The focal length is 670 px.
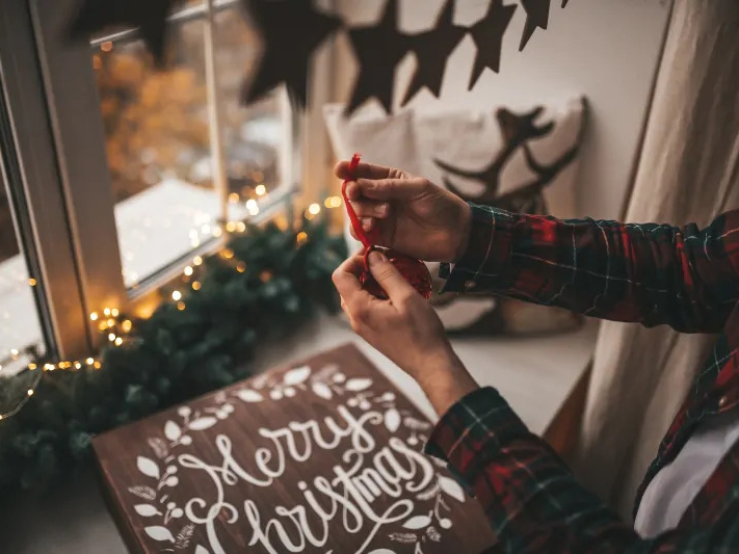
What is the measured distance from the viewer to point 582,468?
1184mm

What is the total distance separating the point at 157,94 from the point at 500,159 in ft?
2.17

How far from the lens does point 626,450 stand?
1.16m

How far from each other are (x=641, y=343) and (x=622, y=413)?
0.14 metres

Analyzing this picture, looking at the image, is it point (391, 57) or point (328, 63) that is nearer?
point (391, 57)

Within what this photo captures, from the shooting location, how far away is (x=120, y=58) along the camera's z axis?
3.82 feet

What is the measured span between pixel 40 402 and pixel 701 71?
102 centimetres

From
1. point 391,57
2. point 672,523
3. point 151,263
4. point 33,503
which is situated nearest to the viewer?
point 391,57

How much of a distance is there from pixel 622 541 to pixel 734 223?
1.28 feet

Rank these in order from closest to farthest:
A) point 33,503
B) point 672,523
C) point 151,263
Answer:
point 672,523 < point 33,503 < point 151,263

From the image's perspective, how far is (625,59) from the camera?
1000 mm

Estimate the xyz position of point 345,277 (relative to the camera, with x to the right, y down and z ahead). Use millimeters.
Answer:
(-24, 0, 667)

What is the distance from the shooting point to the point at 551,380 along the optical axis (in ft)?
4.10

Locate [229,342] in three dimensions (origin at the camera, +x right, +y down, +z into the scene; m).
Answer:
(-0.26, 0.12, 1.24)

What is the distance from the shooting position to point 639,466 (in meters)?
1.14

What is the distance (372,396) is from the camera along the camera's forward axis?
110 cm

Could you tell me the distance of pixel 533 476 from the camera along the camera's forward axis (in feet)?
1.89

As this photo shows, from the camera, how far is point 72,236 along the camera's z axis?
1047 millimetres

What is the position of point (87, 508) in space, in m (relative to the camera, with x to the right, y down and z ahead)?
(-0.42, 0.35, 1.02)

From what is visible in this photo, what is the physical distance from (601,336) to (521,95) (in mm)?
415

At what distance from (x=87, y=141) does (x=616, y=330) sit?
844 millimetres

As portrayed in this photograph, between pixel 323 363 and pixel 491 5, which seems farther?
pixel 323 363
